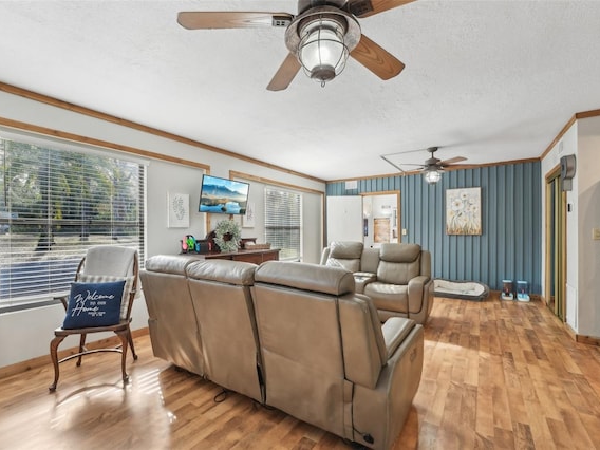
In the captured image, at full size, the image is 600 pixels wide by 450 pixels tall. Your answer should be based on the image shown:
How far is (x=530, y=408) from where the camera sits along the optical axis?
1972mm

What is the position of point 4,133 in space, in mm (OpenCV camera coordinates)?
(-2528, -783, 2499)

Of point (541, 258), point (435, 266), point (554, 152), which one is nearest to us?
point (554, 152)

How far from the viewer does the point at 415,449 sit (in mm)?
1609

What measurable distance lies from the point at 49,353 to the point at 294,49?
11.1 ft

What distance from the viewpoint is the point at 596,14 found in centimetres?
166

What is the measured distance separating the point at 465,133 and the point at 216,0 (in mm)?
3393

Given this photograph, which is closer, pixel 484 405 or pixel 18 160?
pixel 484 405

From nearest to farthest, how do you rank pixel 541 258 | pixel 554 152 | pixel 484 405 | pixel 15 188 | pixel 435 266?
pixel 484 405, pixel 15 188, pixel 554 152, pixel 541 258, pixel 435 266

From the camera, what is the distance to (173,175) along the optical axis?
12.6 ft

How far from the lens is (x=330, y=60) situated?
49.8 inches

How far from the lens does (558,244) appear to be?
4097mm

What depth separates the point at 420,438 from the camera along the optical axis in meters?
1.69

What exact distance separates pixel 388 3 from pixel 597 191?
3367 mm

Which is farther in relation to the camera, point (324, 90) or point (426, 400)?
point (324, 90)

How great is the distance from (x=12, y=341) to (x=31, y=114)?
200cm

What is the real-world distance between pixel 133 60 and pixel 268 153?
2745 millimetres

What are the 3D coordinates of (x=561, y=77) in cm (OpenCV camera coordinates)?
(214, -120, 237)

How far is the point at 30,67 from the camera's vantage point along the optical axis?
7.34 ft

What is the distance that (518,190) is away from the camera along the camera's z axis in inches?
206

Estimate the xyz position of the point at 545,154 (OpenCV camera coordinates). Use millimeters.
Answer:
(3953, -1132, 4670)

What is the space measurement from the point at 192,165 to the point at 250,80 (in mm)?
1979

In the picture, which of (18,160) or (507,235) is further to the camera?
(507,235)
